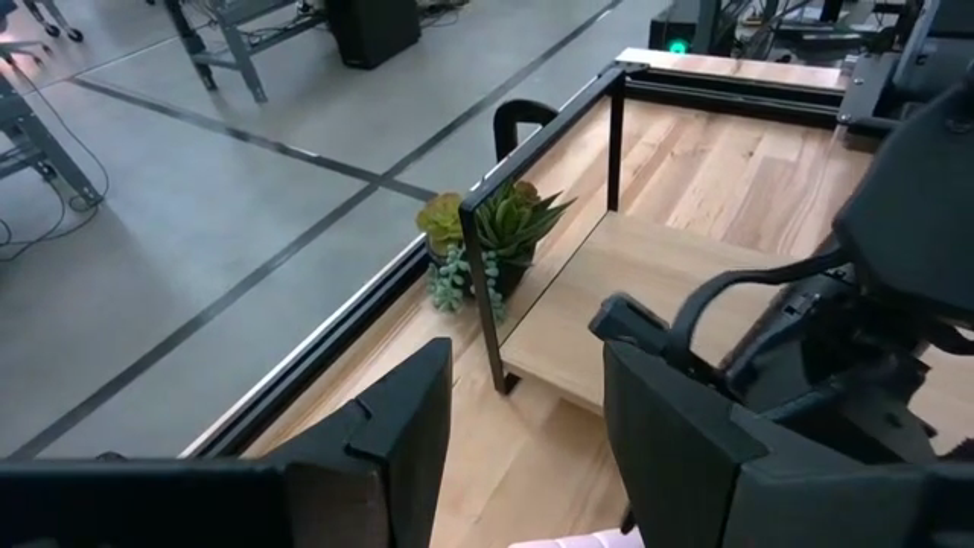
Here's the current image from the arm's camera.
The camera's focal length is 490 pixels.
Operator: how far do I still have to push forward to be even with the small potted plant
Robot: Roughly 11.6 inches.
